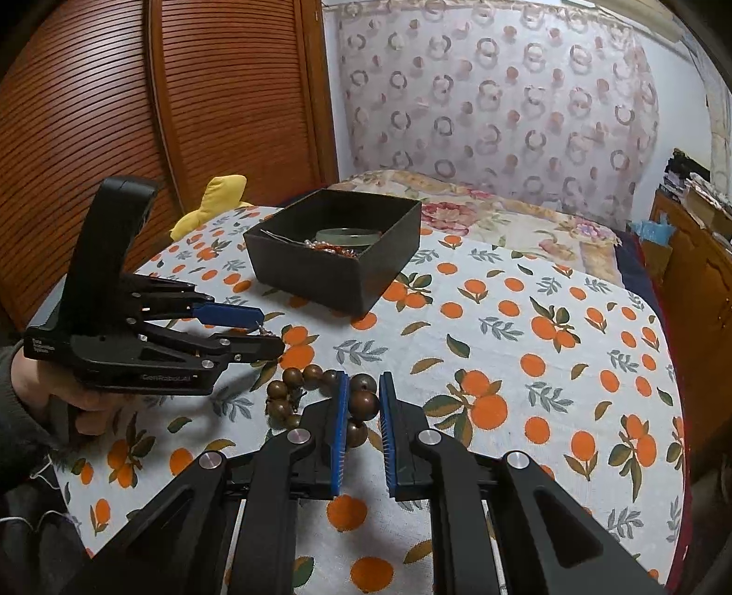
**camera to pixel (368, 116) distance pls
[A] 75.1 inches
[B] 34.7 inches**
A

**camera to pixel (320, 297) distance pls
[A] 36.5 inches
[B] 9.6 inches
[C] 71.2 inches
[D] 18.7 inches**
B

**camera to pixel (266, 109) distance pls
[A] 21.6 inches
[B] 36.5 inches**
B

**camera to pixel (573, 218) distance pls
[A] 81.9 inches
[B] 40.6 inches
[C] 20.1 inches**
B

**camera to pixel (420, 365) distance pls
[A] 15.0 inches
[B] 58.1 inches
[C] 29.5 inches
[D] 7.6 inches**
D

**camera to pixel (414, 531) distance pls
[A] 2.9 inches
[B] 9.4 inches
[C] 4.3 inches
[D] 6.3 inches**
C

